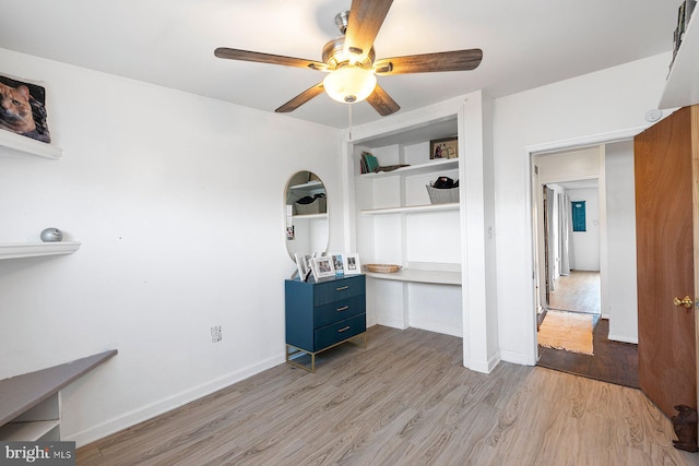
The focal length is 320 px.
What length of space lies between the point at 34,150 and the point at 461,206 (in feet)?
9.68

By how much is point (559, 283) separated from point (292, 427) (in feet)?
22.5

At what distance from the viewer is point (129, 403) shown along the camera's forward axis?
7.20 feet

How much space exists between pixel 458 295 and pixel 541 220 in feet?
7.00

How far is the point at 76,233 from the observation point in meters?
2.02

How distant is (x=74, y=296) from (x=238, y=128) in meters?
1.72

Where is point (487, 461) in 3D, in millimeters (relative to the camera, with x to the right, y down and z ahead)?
(766, 1265, 1775)

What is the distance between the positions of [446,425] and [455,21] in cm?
244

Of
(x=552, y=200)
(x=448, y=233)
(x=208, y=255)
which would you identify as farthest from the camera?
(x=552, y=200)

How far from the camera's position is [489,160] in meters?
2.89

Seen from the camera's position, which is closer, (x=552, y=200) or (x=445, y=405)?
(x=445, y=405)

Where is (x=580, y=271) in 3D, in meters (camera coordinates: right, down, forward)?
(6.12, 1.01, 8.49)

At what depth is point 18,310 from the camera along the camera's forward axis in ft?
5.99

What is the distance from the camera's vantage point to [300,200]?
3.33 m

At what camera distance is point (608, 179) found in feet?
11.9

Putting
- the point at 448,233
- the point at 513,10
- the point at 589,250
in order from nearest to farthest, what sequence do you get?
the point at 513,10 → the point at 448,233 → the point at 589,250

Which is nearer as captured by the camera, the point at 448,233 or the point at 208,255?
the point at 208,255

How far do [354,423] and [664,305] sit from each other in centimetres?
221

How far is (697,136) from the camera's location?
1757 millimetres

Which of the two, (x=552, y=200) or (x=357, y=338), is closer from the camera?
(x=357, y=338)

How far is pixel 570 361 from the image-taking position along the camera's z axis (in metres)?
2.93

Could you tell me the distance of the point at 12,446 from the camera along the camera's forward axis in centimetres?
143

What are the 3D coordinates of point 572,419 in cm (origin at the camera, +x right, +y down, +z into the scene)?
(146, 122, 210)
